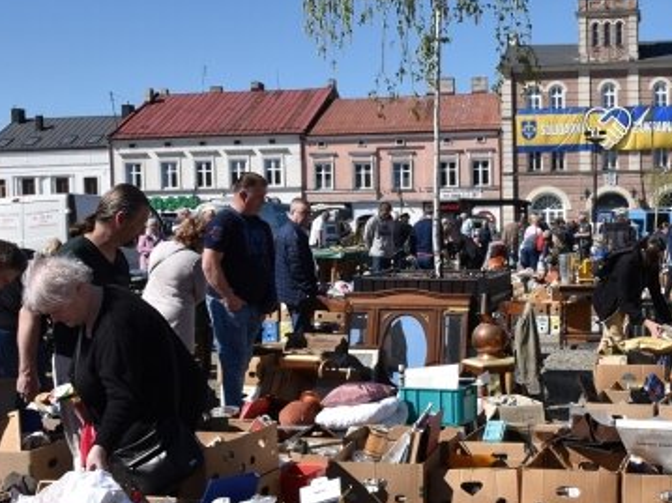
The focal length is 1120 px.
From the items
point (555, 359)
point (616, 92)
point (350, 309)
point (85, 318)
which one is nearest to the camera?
point (85, 318)

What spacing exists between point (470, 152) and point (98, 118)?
851 inches

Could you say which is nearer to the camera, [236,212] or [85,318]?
[85,318]

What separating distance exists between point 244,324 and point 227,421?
1.30 meters

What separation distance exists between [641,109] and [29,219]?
1472 inches

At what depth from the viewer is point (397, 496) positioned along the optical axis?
204 inches

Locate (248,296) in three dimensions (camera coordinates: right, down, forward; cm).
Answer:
(-59, 31, 768)

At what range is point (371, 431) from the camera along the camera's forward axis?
6039mm

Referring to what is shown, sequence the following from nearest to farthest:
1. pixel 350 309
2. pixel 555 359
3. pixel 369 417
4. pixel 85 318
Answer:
pixel 85 318, pixel 369 417, pixel 350 309, pixel 555 359

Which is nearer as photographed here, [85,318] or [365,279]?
[85,318]

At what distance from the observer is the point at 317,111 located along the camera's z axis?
6152 cm

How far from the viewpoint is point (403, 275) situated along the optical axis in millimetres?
10232

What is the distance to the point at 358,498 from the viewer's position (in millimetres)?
5148

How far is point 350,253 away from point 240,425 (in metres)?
12.5

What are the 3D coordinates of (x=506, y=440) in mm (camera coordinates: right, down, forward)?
(960, 1069, 6211)

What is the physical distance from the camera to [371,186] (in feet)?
196

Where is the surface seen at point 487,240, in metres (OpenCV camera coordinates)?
(3.82, -0.29, 28.02)

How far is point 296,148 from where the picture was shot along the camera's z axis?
60.8 metres

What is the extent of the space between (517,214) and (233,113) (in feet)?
69.5

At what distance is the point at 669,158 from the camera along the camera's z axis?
57.2 meters

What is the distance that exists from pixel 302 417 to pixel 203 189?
182ft

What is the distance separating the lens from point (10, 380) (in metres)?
7.31

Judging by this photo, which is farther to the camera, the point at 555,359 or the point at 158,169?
the point at 158,169
